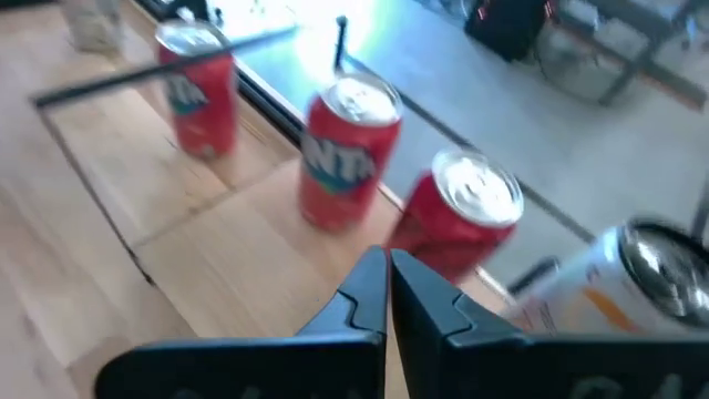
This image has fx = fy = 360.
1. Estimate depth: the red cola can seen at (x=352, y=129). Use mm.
~222 mm
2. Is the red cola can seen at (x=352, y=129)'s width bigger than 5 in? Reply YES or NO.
NO
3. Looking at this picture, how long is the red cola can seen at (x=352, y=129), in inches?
~5.0 in
